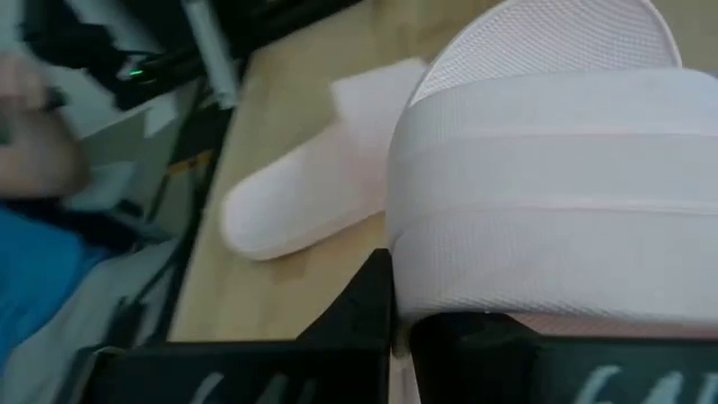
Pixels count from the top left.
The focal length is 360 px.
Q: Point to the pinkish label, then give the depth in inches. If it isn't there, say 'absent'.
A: absent
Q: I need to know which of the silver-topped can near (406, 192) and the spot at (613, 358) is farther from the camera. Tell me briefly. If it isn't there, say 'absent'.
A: absent
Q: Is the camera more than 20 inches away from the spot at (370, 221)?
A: No
